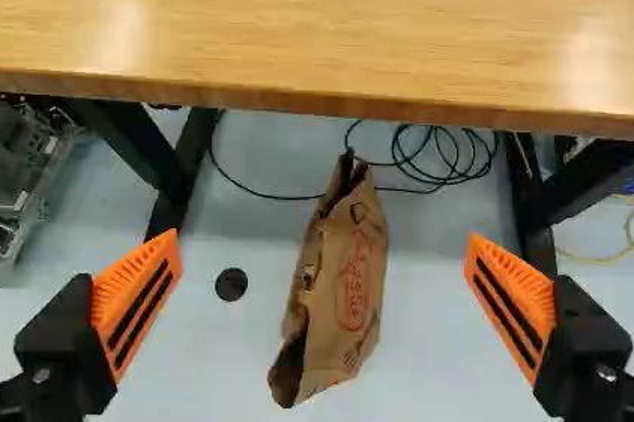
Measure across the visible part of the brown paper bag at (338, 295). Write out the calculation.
Actual span: about 34.9 cm
Edges: (313, 394), (370, 172)
Span in pixels = sqrt((370 - 313)^2 + (394 - 172)^2) = 229 px
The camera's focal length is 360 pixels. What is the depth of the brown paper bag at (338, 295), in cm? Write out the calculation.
Distance = focal length * actual span / span in pixels = 360 * 34.9 / 229 = 54.9 cm
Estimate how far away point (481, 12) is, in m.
0.227
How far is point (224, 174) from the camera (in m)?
0.968
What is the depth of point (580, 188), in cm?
67.4
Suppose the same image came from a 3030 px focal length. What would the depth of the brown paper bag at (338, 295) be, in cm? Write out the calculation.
Distance = focal length * actual span / span in pixels = 3030 * 34.9 / 229 = 461.8 cm
